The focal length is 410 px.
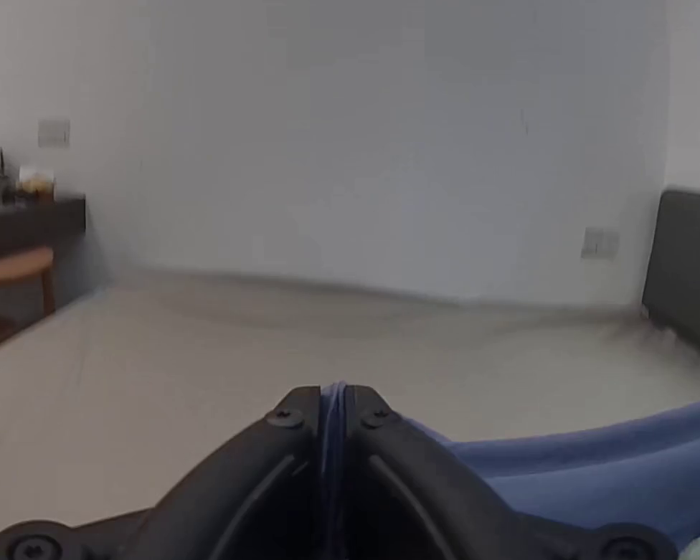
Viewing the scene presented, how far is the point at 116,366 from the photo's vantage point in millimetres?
794

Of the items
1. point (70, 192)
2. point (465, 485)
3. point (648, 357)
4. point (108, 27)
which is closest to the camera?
point (465, 485)

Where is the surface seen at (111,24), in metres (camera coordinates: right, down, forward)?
(-0.917, -0.942, 1.161)

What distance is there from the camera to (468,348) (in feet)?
3.567

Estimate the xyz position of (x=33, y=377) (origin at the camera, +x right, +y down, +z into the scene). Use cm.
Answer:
(-64.5, 23.1, 67.0)

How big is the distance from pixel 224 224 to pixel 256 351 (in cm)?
60.3

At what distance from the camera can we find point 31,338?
0.803 metres

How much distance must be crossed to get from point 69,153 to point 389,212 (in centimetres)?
127.7

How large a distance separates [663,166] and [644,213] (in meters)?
0.213

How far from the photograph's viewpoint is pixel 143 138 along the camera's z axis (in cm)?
130.0

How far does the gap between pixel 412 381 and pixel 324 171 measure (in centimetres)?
76.7

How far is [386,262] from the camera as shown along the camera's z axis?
142.2 centimetres

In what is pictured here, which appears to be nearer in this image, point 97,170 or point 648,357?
point 648,357

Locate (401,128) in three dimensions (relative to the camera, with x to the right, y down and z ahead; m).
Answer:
(0.175, -0.501, 1.287)

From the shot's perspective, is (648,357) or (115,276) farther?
(115,276)

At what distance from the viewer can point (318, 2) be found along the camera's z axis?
1156mm

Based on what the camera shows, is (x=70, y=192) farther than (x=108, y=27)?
Yes

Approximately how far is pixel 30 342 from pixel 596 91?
1.947m

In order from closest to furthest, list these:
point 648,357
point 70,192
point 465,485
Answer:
point 465,485 → point 648,357 → point 70,192

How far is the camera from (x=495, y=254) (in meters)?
1.412

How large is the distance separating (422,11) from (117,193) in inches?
51.46

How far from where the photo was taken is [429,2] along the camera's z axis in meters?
1.152

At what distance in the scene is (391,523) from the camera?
77 mm
